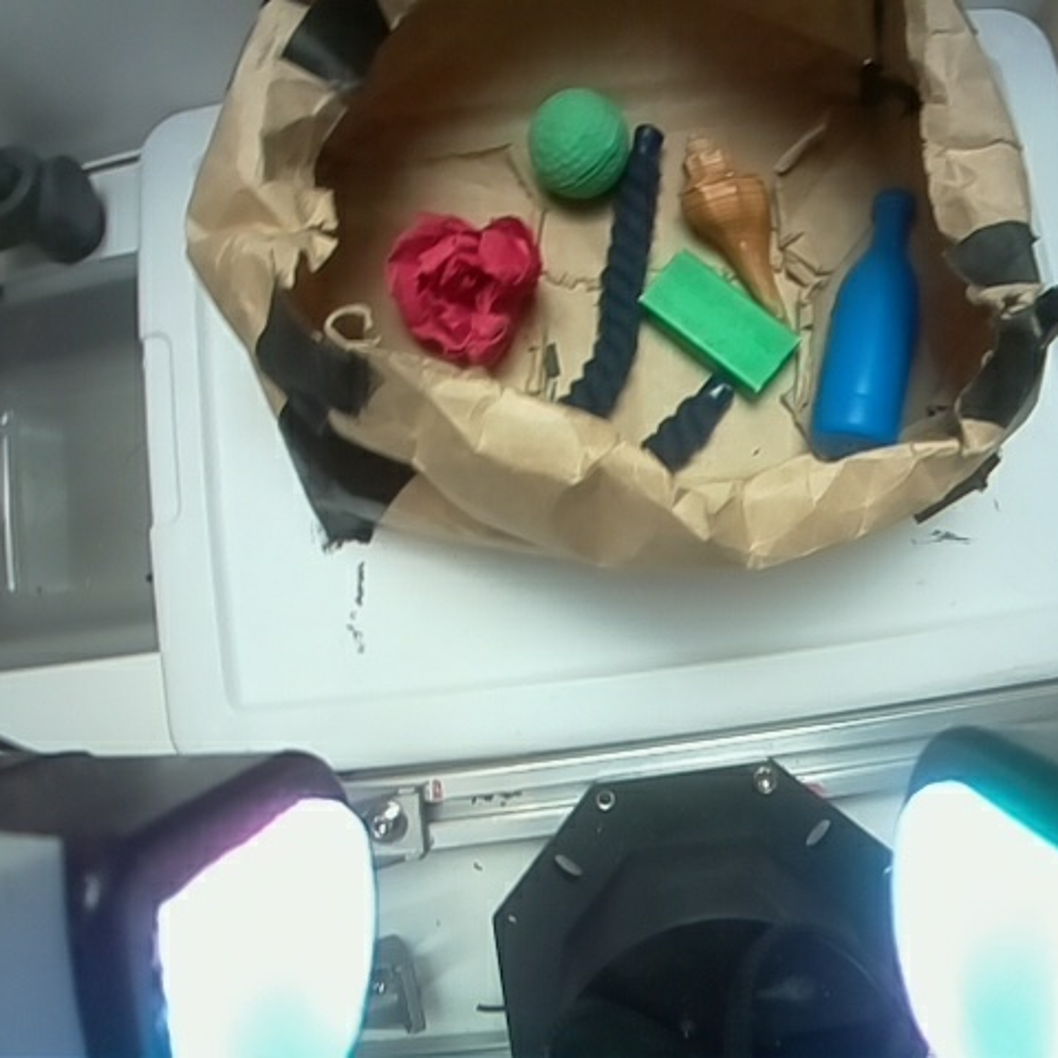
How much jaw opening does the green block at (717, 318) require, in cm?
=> Close to 3.2 cm.
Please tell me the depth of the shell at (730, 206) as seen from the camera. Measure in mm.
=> The camera is 283 mm from the shell at (730, 206).
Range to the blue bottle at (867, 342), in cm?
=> Its depth is about 27.5 cm.
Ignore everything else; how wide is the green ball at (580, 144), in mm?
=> Something like 40 mm.
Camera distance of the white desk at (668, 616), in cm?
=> The depth is 29.7 cm.
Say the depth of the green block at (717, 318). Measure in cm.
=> Around 28.9 cm.
